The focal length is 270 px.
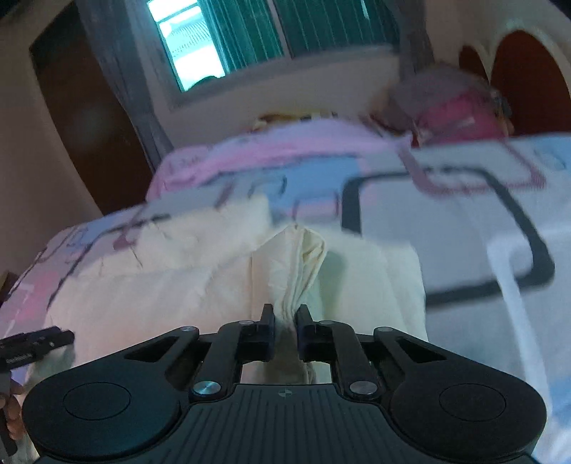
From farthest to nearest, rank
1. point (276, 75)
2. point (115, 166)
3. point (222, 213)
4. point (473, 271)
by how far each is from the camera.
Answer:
point (115, 166) > point (276, 75) > point (222, 213) > point (473, 271)

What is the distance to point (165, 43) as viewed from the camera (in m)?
1.253

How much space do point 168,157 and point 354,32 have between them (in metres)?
1.326

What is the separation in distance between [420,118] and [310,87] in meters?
0.766

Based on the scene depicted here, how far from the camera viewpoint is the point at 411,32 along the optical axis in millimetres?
1081

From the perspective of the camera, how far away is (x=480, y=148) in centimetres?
39.1

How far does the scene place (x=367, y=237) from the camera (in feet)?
0.998

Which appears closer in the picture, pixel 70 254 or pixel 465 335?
pixel 465 335

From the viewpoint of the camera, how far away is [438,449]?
3.3 cm

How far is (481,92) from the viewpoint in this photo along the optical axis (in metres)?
0.822

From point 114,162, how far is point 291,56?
1531 millimetres

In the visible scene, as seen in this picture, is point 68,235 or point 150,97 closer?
point 68,235

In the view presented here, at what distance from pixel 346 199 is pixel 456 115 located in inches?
38.00

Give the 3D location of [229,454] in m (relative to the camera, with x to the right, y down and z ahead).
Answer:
(-0.011, 0.037, 0.037)

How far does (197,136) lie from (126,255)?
1555 mm

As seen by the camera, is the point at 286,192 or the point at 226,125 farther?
the point at 226,125

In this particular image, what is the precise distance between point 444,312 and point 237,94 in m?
1.721

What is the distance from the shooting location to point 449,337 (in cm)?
18.4

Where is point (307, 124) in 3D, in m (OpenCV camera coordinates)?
(0.054, -0.367, 0.740)

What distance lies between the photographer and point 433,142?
957 mm

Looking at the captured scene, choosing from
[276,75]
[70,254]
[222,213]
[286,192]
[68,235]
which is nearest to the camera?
[222,213]

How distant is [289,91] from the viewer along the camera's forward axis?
147.5 cm

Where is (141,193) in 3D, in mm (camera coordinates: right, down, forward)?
(-1186, -424, 1874)
